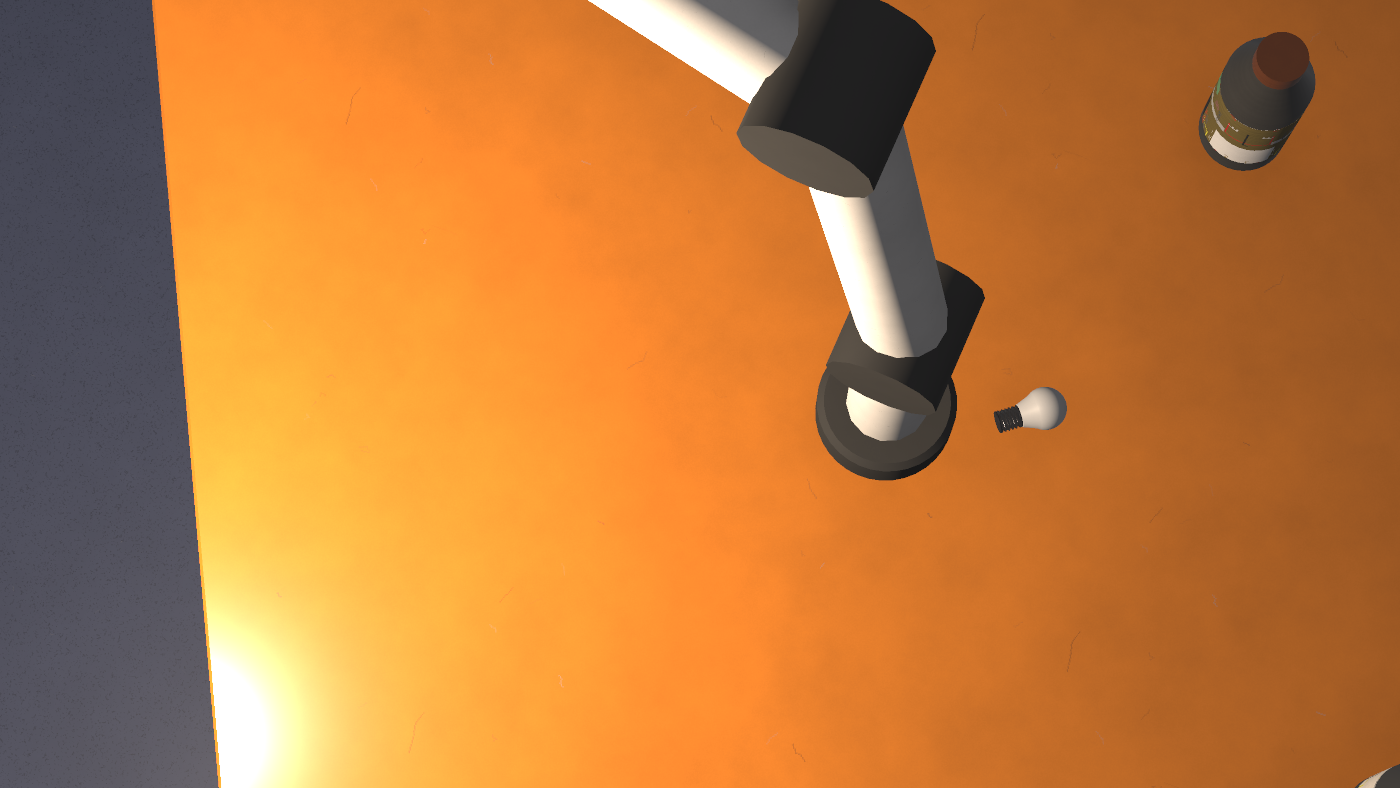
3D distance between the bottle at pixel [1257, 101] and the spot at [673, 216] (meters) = 0.35
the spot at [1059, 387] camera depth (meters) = 1.73
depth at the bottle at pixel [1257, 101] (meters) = 1.66
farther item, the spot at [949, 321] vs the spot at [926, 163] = spot at [926, 163]
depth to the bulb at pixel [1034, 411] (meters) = 1.71
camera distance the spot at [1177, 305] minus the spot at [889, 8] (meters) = 0.54
